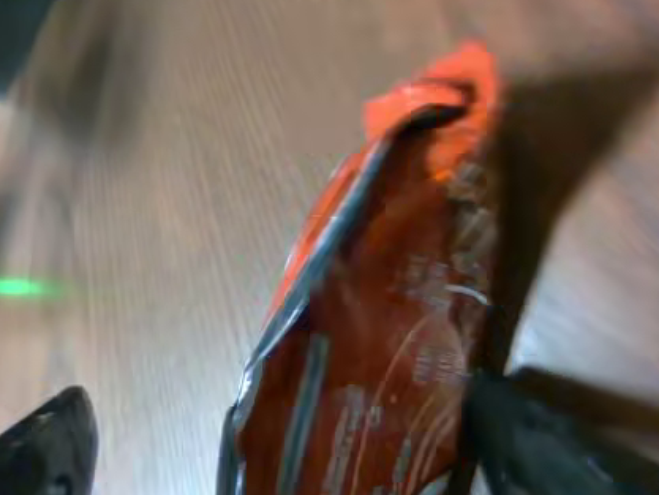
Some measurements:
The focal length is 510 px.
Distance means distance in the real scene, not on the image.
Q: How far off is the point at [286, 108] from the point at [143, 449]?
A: 0.12 m
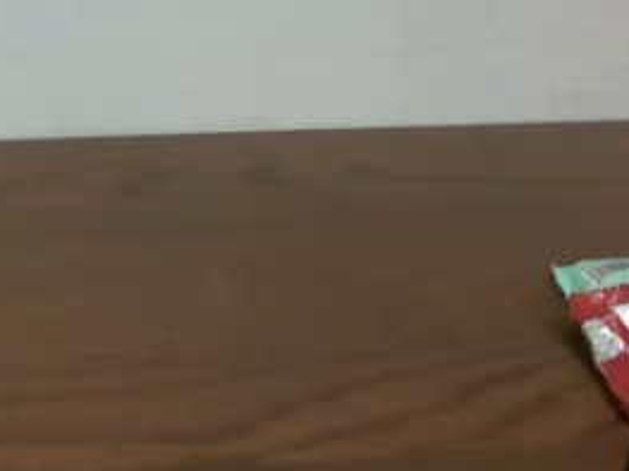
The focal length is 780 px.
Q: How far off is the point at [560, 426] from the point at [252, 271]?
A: 0.18 m
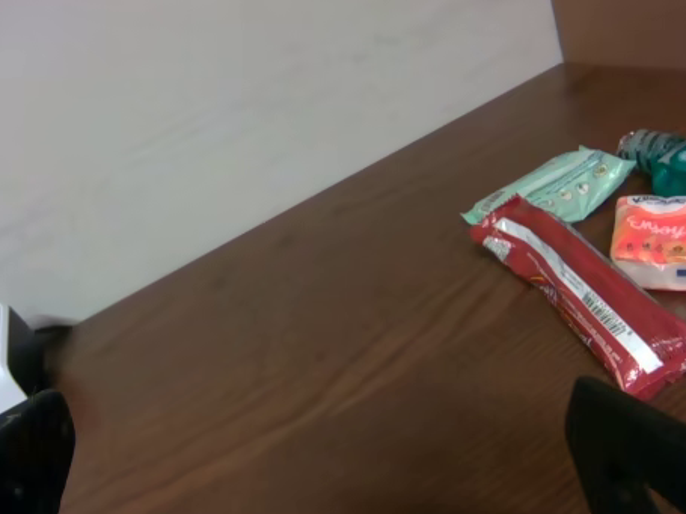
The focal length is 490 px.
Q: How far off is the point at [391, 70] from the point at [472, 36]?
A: 0.11 m
